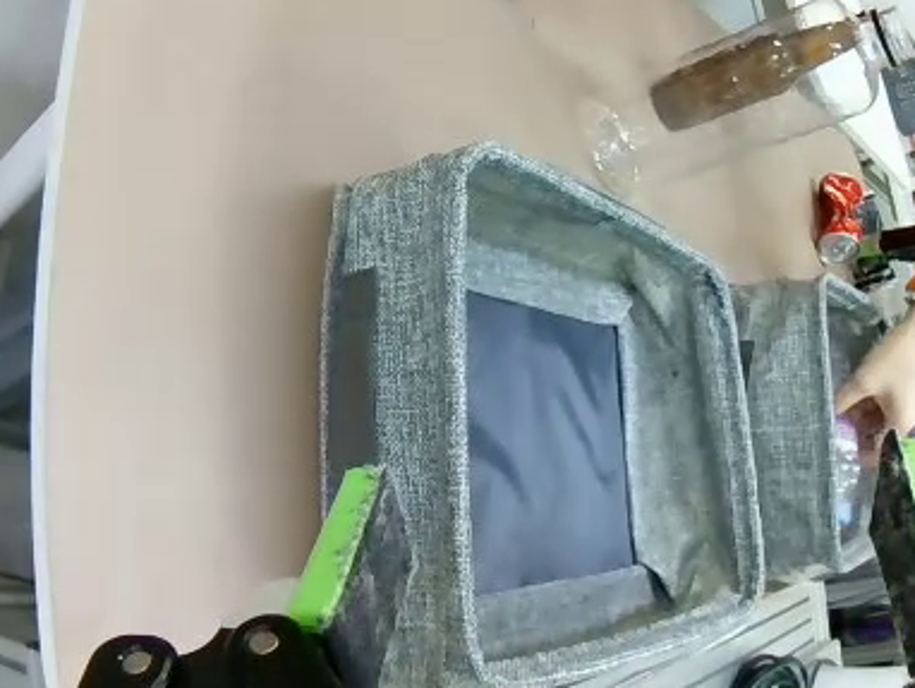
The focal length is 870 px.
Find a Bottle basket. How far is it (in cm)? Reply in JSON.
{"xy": [410, 372], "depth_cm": 33.5}
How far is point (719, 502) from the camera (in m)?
0.52
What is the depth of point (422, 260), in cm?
34.2
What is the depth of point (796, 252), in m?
0.93
